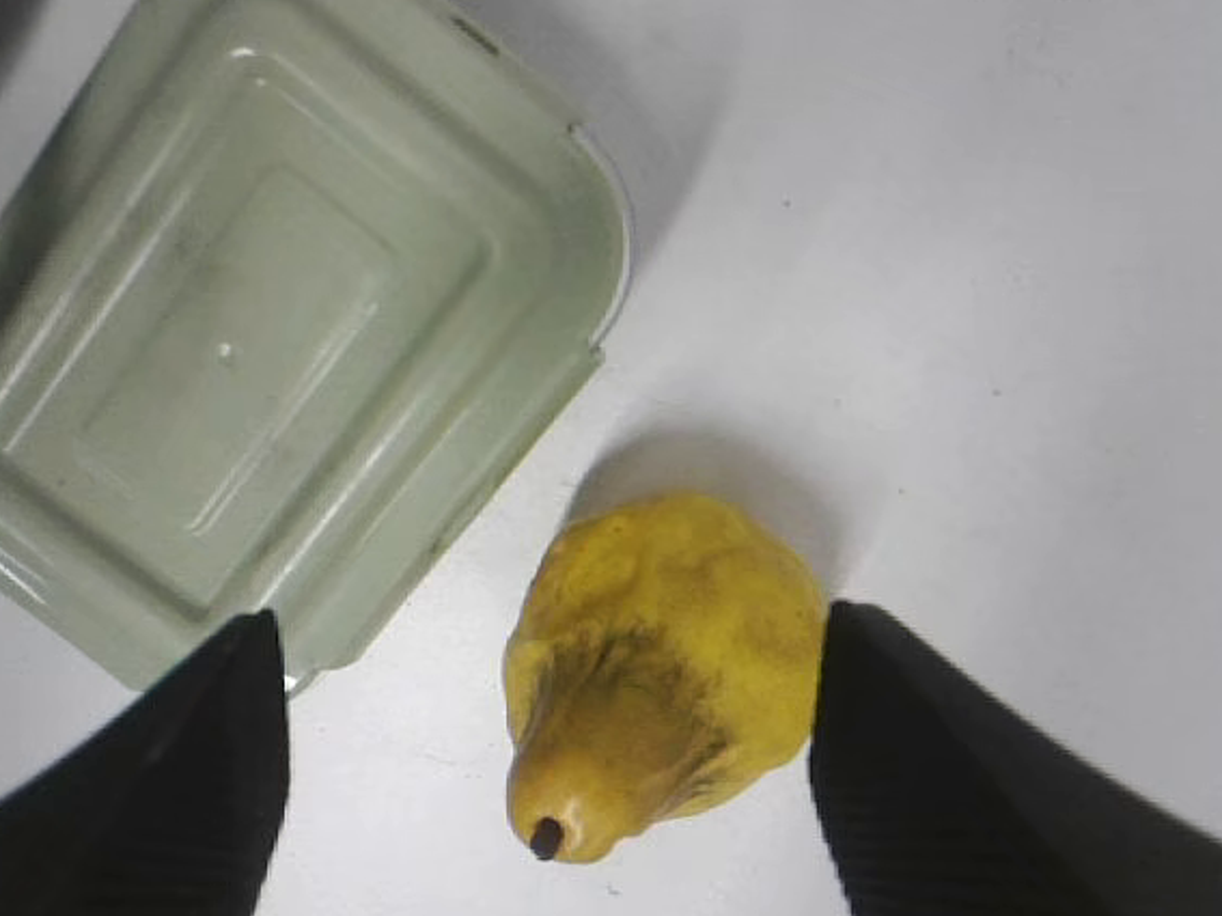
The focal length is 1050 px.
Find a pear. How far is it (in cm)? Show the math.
Location: (667, 671)
Opposite edges: (664, 492), (664, 820)
Size in pixels = 820 - 492 = 328 px
Actual size ≈ 6.8 cm
Depth = focal length × actual size / size in pixels = 1050 × 6.8 / 328 = 21.8 cm
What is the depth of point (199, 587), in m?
0.221
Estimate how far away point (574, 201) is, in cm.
20.3
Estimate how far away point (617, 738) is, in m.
0.191
